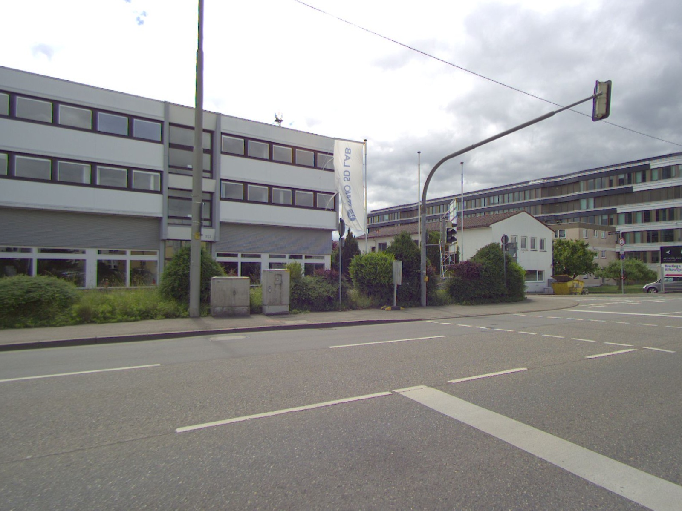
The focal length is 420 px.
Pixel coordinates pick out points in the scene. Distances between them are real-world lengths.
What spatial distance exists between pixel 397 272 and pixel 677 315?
8643 millimetres

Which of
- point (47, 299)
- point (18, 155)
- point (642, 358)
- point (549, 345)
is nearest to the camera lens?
point (642, 358)

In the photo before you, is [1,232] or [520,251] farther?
[520,251]

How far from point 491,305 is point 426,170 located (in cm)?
573

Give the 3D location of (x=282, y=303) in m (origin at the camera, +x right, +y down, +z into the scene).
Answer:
(-1.87, 1.48, 13.40)

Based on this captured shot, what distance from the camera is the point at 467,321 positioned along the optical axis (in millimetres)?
11808

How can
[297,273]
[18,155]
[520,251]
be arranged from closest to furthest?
[297,273] → [18,155] → [520,251]

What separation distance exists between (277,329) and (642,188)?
8466cm

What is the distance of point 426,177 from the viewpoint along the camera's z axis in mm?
16382

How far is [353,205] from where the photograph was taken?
1918 cm

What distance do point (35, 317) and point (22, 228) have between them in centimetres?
2086

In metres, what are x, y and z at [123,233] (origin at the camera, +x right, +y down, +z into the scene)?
(-15.38, -1.45, 29.91)

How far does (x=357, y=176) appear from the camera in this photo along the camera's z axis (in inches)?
763

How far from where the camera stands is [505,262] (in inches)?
793

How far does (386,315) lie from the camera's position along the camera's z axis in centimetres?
1285

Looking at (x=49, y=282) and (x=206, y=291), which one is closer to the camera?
(x=49, y=282)

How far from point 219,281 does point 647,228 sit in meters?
83.8

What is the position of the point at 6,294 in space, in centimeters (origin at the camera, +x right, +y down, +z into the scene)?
(-817, 92, 1038)

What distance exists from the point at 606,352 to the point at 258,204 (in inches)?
1198

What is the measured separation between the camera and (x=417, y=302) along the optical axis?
1626cm

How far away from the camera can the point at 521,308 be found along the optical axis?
52.4ft

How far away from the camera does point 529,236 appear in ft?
163

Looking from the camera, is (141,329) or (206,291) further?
(206,291)
